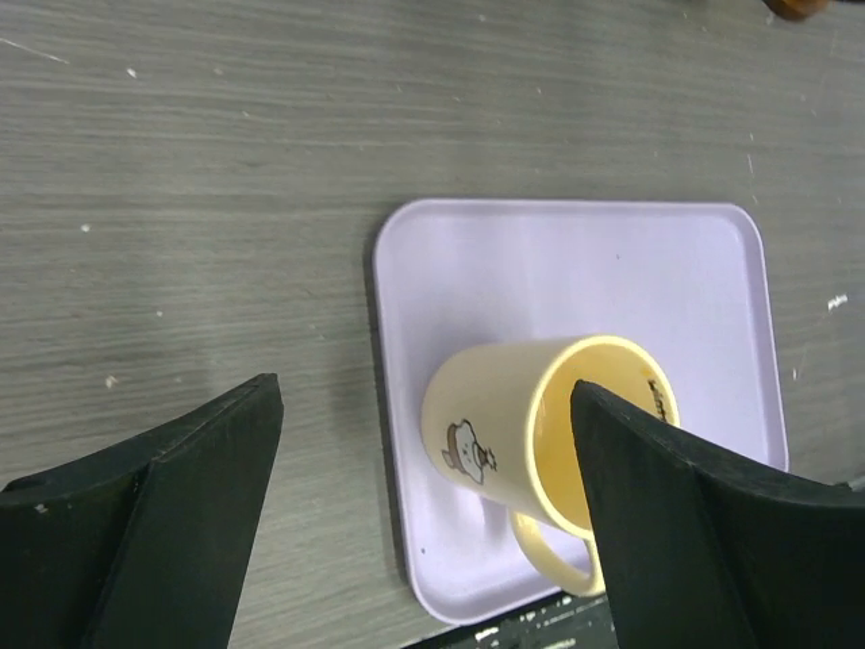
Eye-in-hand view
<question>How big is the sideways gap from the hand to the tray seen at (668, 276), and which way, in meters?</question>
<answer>That's 0.164 meters to the right.</answer>
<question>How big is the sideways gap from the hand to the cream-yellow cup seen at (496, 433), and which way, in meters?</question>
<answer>That's 0.028 meters to the right.</answer>
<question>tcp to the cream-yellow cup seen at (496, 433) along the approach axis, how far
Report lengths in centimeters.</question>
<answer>1.9 centimeters.</answer>
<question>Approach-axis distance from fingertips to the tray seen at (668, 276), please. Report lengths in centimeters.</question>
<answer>I'd say 17.6 centimeters.</answer>
